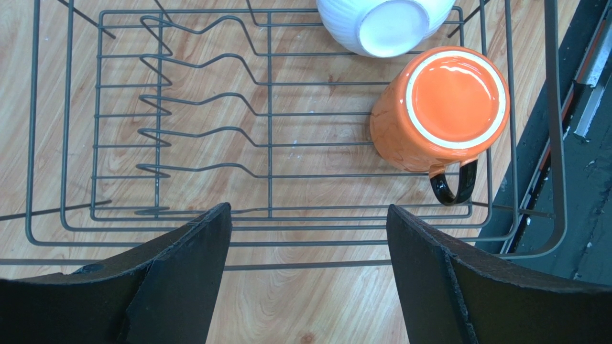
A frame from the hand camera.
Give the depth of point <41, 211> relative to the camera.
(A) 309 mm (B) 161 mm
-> (A)
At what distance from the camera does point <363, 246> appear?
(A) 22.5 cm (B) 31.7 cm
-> (B)
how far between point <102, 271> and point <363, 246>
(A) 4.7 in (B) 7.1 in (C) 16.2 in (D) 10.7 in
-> (D)
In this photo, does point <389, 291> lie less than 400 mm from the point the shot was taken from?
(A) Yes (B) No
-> (A)
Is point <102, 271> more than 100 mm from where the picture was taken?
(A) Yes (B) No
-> (B)
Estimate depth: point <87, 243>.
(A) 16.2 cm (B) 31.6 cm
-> (B)
